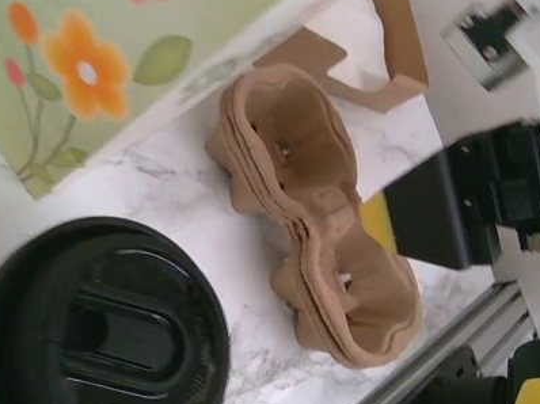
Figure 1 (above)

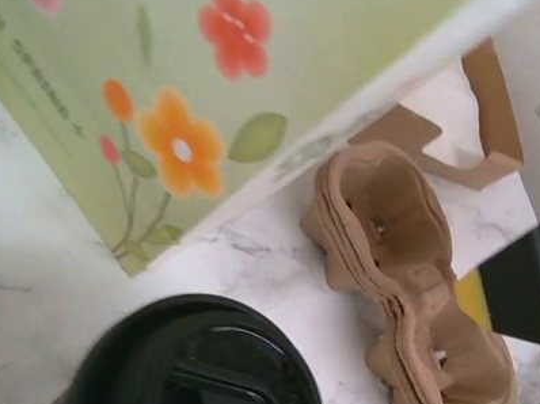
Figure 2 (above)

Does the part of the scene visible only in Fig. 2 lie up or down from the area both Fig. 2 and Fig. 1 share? up
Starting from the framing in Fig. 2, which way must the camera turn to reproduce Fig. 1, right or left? right
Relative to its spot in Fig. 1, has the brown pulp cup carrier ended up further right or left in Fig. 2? right
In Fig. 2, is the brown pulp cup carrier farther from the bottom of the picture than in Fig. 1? no
